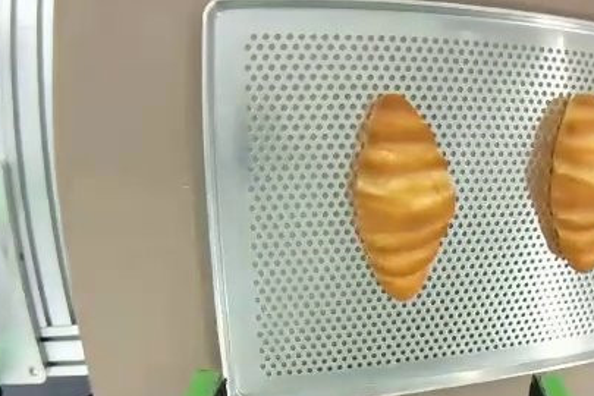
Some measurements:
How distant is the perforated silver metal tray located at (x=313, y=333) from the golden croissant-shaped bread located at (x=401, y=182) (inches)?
5.6 in
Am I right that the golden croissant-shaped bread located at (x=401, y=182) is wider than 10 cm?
no
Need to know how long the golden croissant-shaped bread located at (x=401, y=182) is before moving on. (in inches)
5.6 in
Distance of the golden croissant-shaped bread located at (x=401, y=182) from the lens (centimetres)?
34.4 cm
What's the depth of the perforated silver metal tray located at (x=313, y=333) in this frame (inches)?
15.9 in
